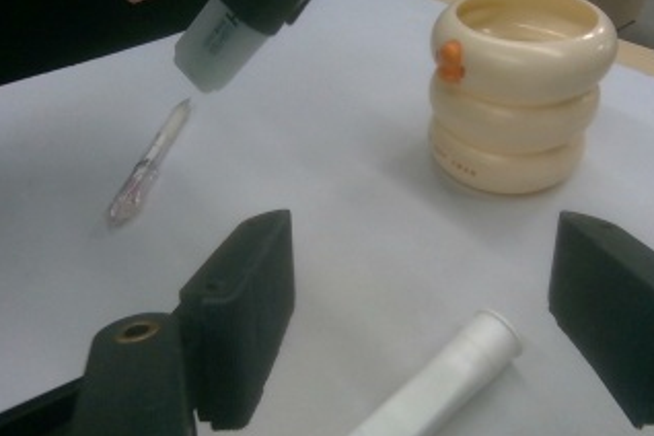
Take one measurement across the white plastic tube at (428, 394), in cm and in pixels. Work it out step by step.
Actual size ≈ 2.0 cm
Edges: (413, 379), (449, 416)
Size in pixels = √((449 - 413)² + (416 - 379)²) = 52 px
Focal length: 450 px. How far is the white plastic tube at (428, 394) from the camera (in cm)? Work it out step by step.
Distance = focal length × actual size / size in pixels = 450 × 2.0 / 52 = 17.3 cm
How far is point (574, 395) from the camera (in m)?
0.20
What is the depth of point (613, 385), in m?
0.08
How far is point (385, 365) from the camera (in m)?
0.21
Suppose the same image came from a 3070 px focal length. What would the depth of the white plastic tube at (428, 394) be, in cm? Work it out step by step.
Distance = focal length × actual size / size in pixels = 3070 × 2.0 / 52 = 118.1 cm
